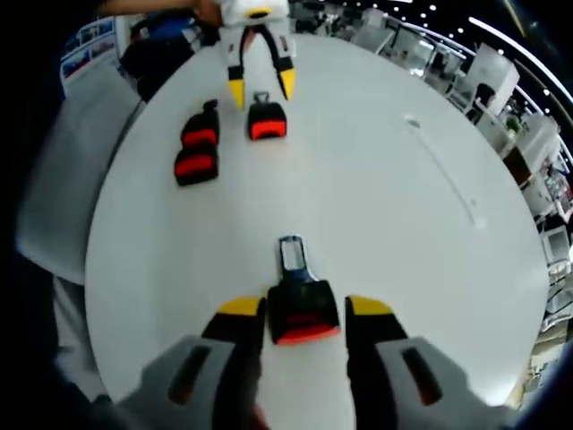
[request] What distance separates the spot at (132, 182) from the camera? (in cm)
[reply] 18.9 cm
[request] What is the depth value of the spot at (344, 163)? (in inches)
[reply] 9.0 in
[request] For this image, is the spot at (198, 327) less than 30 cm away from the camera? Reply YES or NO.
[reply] YES
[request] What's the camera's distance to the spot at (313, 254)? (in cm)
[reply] 16.8 cm
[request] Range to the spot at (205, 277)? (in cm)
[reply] 14.8 cm
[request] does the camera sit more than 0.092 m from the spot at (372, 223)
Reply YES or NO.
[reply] YES
